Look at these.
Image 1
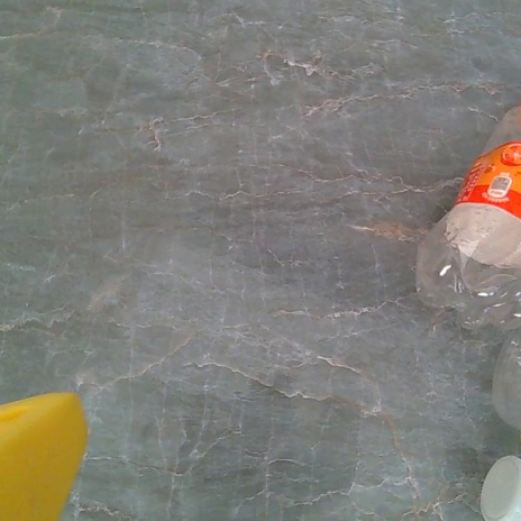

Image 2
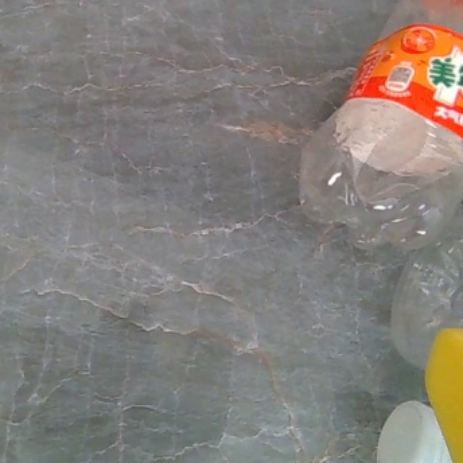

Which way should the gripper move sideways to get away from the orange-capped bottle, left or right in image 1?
Left
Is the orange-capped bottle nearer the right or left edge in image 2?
Right
